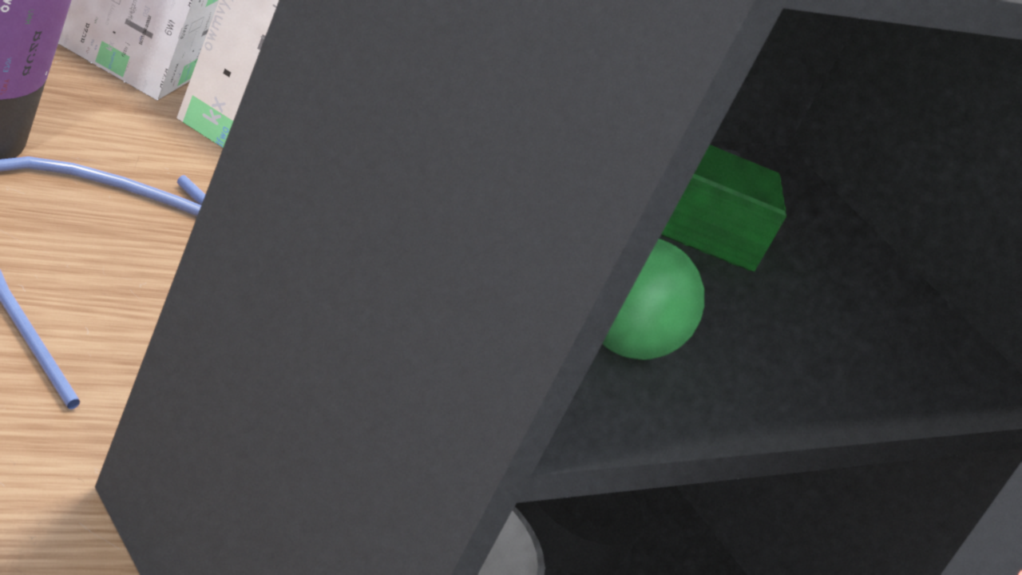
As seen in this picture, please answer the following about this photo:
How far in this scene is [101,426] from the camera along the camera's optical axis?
2.444 feet

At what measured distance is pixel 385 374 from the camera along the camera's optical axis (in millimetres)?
557

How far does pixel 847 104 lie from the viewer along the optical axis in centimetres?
77.5

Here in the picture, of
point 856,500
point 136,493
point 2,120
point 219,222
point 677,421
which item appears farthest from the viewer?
point 2,120

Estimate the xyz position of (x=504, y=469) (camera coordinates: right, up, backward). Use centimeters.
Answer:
(-0.2, -5.2, -51.2)

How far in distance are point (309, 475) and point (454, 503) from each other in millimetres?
78

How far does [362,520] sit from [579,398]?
0.078 meters

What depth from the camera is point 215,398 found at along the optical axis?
0.638 metres

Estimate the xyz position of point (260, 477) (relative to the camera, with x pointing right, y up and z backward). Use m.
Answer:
(-0.085, -0.065, -0.615)

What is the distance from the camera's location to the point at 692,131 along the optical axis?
456mm

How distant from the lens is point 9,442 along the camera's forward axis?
2.346ft

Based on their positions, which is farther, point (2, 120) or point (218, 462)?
point (2, 120)

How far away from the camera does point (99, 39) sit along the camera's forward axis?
97.7 centimetres

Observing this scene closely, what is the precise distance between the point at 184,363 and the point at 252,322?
5.0cm

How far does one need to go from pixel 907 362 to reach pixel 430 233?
0.738 ft

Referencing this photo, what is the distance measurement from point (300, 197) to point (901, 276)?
270 millimetres

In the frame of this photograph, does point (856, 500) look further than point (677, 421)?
Yes

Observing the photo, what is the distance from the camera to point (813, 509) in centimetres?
79.2

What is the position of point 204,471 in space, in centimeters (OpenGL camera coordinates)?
(-10.9, -6.6, -64.4)

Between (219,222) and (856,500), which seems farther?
(856,500)

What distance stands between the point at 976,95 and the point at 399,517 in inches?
12.44

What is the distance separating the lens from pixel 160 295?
836 mm

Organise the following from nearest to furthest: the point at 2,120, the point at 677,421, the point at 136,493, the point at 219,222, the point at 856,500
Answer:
the point at 677,421 → the point at 219,222 → the point at 136,493 → the point at 856,500 → the point at 2,120
